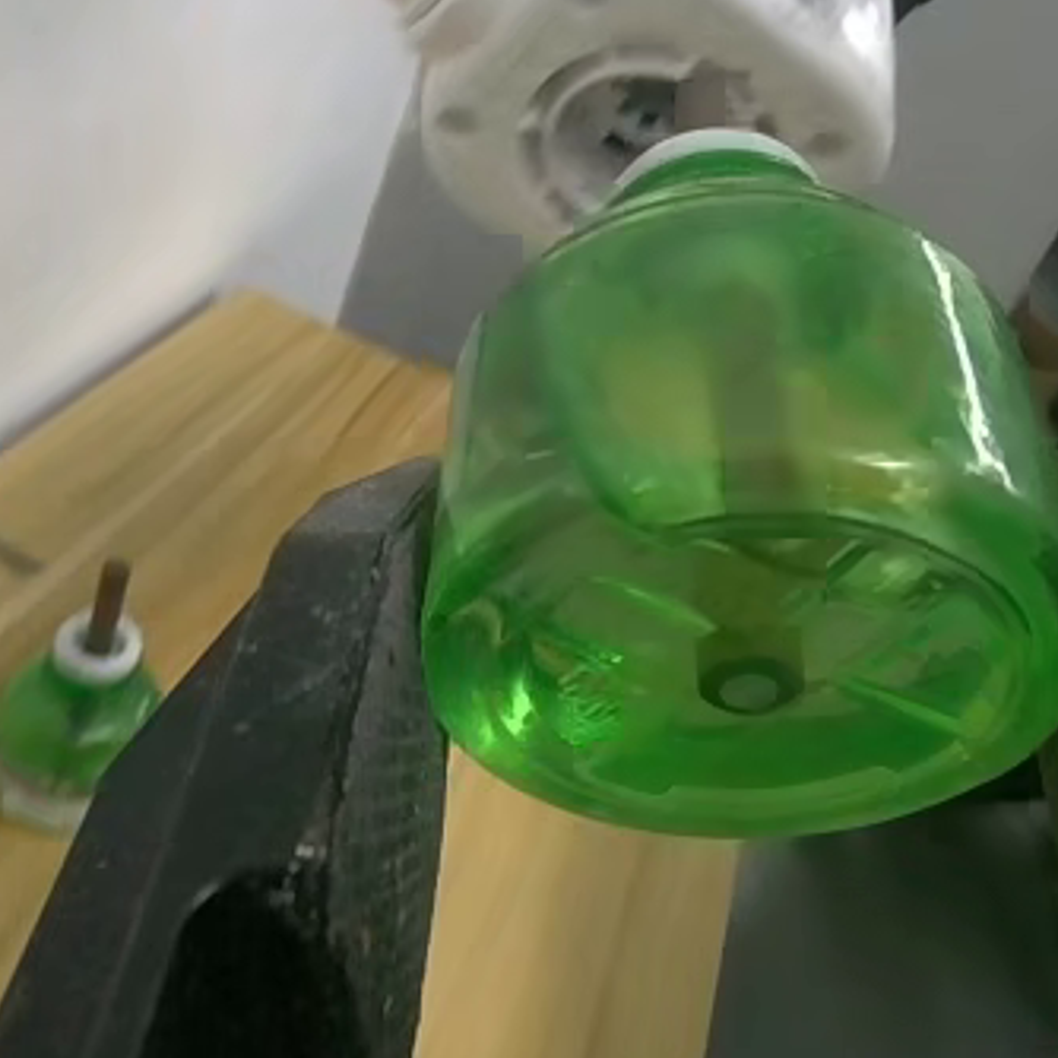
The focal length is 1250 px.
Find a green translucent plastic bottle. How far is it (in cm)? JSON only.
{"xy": [761, 574], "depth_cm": 7.5}
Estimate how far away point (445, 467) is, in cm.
8.6
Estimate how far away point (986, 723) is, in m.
0.084
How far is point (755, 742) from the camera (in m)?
0.087
